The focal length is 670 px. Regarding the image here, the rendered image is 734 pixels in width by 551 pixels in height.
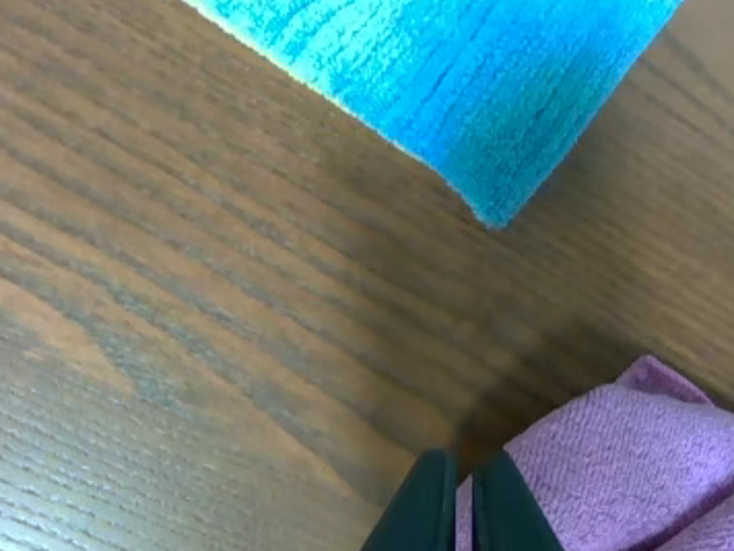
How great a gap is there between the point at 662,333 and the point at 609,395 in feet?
0.209

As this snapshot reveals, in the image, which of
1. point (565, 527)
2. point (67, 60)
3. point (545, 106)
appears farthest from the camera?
point (67, 60)

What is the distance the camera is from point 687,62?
0.913ft

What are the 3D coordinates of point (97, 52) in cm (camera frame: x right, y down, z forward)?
(-8.9, -7.5, 23.5)

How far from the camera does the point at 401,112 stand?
198 mm

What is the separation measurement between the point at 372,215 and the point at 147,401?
94 mm

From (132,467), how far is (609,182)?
19.8 cm

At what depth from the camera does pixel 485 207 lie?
214 mm

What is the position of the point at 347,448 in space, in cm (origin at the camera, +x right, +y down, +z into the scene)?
(-0.5, 5.7, 22.5)

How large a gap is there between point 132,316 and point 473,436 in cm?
11.8

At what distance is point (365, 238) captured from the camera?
0.784 feet

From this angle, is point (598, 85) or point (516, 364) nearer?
point (598, 85)

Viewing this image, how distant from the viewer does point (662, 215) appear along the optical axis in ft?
0.860

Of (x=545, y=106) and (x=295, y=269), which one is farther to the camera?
(x=295, y=269)

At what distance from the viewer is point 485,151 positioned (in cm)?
20.4

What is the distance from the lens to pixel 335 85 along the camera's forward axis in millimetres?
199

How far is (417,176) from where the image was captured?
0.809 ft

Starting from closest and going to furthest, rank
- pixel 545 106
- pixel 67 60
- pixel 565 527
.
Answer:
pixel 565 527
pixel 545 106
pixel 67 60

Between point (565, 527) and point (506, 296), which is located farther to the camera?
point (506, 296)

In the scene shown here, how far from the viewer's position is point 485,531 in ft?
0.227

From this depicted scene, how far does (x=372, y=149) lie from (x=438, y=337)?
7.2 cm

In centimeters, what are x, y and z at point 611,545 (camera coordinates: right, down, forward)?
(7.1, 7.8, 18.9)

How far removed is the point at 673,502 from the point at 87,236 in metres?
0.199
